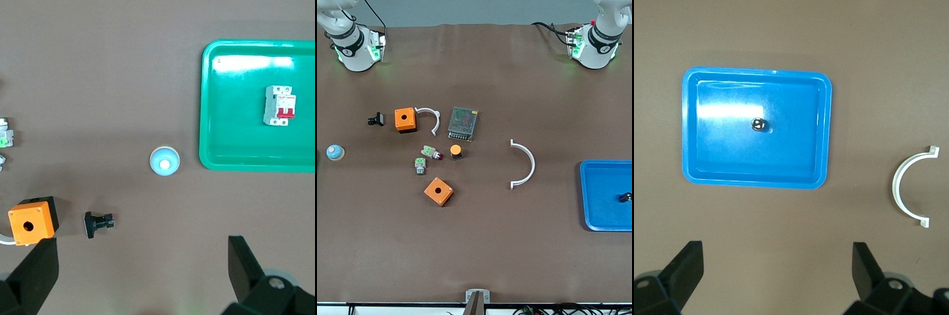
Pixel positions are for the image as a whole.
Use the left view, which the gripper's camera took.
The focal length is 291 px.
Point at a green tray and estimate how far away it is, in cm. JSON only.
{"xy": [280, 165], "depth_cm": 60.1}
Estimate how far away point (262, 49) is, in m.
0.573
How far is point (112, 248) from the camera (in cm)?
66.6
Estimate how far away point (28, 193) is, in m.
0.649
